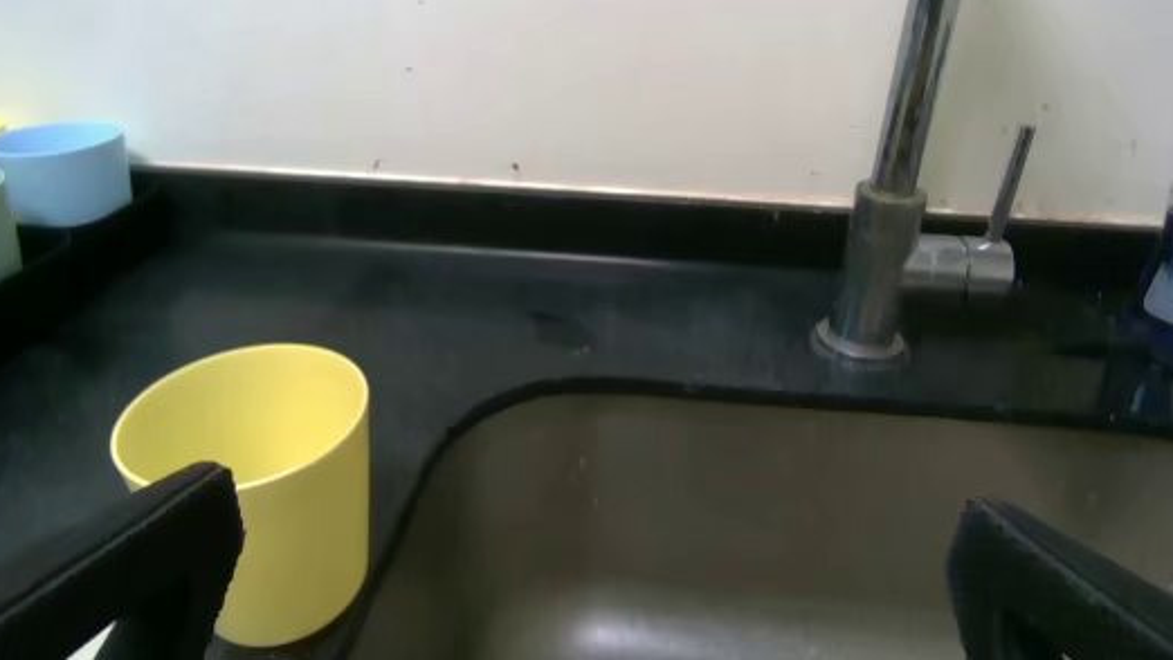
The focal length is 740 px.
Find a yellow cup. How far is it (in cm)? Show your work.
Position in the image: (261, 409)
Edge pixels: (202, 359), (349, 601)
Apparent size = √((349 − 202)² + (601 − 359)²) = 283 px
Actual size ≈ 10.2 cm
Distance from the camera = focal length × actual size ÷ apparent size = 740 × 10.2 ÷ 283 = 26.7 cm
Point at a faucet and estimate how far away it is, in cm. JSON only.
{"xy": [895, 257], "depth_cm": 40.6}
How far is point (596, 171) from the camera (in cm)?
52.2
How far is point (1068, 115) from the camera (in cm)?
48.6
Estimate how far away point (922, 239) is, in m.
0.414
